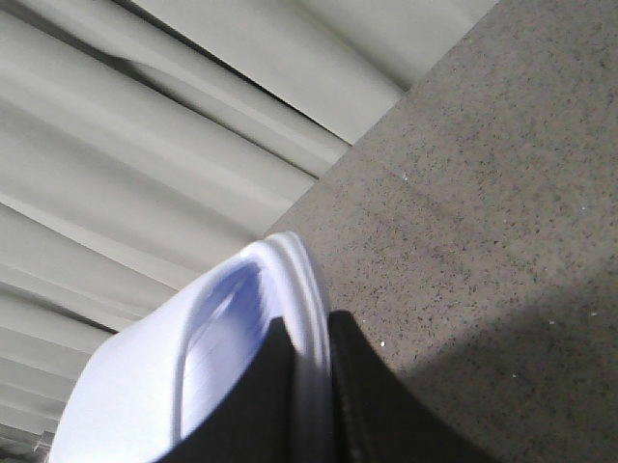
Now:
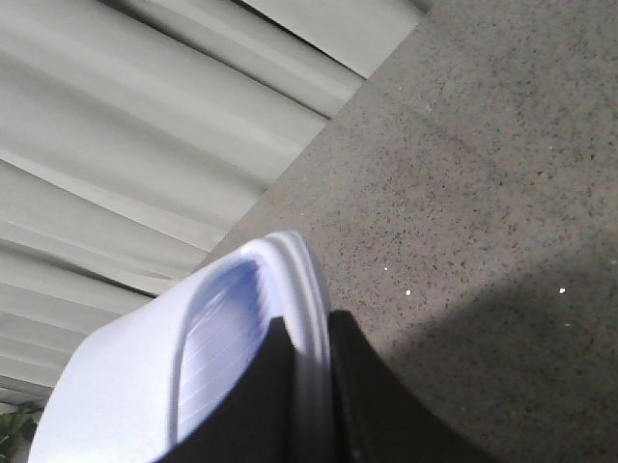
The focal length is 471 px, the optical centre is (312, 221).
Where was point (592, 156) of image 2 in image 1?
[537, 231]
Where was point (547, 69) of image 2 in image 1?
[503, 153]
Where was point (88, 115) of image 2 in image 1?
[92, 166]
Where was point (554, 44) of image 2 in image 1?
[509, 132]
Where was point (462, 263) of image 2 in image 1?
[429, 319]
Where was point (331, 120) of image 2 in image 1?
[319, 179]
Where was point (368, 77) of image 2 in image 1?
[353, 144]
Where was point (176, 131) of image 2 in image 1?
[173, 184]
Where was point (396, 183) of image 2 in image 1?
[375, 243]
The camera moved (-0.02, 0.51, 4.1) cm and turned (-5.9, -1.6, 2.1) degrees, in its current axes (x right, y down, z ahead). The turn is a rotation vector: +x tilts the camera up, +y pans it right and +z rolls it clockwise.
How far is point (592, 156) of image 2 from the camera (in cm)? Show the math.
In image 1: (537, 231)
Lens distortion: small
With the camera's turn undone = (537, 231) rotated by (5.9, 1.6, -2.1) degrees = (554, 174)
Shift in x = 554 − 592 = -38 px
Pixels from centre = 554 − 312 = 242 px
Depth = (focal length × move right − pixels from centre × move ahead) / shift = (471 × (-0.02) − 242 × 4.1) / (-38) = (-9.42 − 992.2) / (-38) = -1001.62 / (-38) = 26.4 cm
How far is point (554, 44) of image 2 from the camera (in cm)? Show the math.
In image 1: (509, 132)
Lens distortion: small
With the camera's turn undone = (509, 132) rotated by (5.9, 1.6, -2.1) degrees = (526, 71)
Shift in x = 526 − 554 = -28 px
Pixels from centre = 526 − 312 = 214 px
Depth = (focal length × move right − pixels from centre × move ahead) / shift = (471 × (-0.02) − 214 × 4.1) / (-28) = (-9.42 − 877.4) / (-28) = -886.82 / (-28) = 31.7 cm
